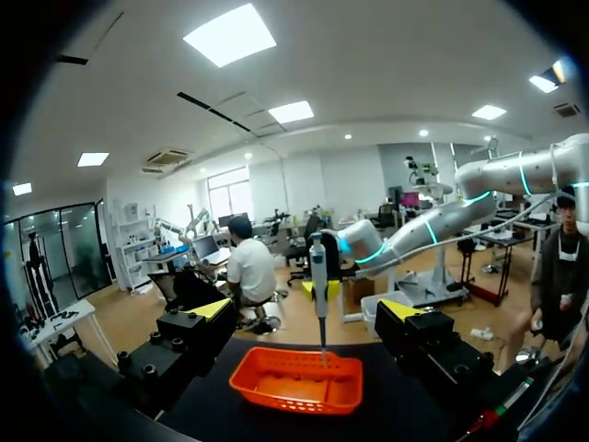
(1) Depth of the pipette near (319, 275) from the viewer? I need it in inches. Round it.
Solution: 12
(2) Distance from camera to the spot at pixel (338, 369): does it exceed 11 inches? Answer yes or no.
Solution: Yes
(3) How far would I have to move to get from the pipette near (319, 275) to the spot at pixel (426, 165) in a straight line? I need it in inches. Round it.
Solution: 84
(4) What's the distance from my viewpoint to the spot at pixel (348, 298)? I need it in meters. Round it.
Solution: 2.23
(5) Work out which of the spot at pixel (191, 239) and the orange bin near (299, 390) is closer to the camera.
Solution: orange bin near (299, 390)
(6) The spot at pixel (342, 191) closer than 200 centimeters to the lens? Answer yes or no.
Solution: No
